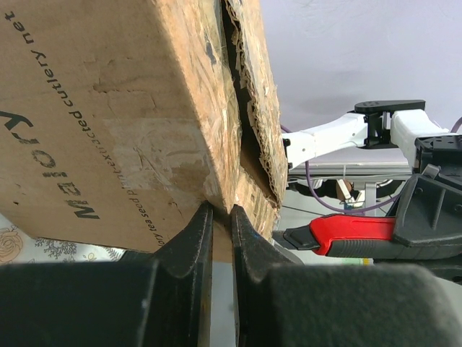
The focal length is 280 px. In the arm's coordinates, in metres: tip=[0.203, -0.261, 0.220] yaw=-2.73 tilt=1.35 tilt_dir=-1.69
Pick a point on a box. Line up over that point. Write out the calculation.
Box: at (140, 106)
Where the gripper would land: (64, 209)
Offset right in the image ~ -0.056 m, ignoring height (the point only appears right of the landing spot because of the viewpoint)
Offset up in the image ~ 0.039 m
Image right, in the arm's axes = (cos(yaw), sin(yaw)) = (cos(-2.73), sin(-2.73)) = (-0.916, -0.400)
Image up, in the arm's axes = (-sin(yaw), cos(yaw)) = (0.400, -0.916)
Move = offset right * image right + offset up * image up = -0.056 * (-0.916, -0.400) + 0.039 * (0.400, -0.916) = (0.067, -0.013) m
Goal = tip + move = (0.203, -0.261) + (0.067, -0.013) = (0.270, -0.274) m
Length of the move = sqrt(0.067**2 + (-0.013)**2) = 0.068 m
Already lined up (within 0.02 m)? 0.068 >= 0.02, so no
